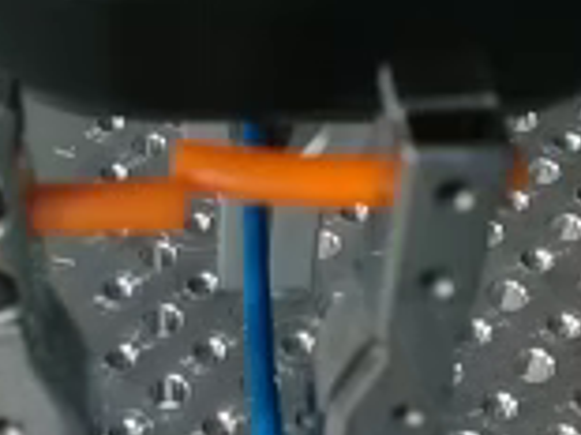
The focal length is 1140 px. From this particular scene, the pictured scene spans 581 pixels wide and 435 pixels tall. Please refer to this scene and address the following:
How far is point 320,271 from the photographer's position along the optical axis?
27.3cm

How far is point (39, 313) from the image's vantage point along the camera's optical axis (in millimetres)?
67

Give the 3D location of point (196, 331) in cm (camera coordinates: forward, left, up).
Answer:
(25.9, 2.1, -2.6)

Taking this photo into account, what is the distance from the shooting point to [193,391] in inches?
9.75

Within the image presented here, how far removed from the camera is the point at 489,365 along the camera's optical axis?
0.843ft

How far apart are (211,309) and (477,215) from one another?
0.673ft

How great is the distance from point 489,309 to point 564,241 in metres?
0.03

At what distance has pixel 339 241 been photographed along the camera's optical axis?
281 millimetres

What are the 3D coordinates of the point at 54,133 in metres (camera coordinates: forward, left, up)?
(0.304, 0.064, 0.023)

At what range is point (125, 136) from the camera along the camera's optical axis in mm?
304

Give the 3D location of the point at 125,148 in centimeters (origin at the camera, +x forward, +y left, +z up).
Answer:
(30.1, 4.4, 1.9)

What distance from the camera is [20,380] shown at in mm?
68

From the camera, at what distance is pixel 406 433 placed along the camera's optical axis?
7.8 centimetres

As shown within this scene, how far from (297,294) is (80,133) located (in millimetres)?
80

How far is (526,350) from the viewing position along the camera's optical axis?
0.26m

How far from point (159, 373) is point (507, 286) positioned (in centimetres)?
8.5

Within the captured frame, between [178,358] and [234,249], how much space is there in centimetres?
3.3
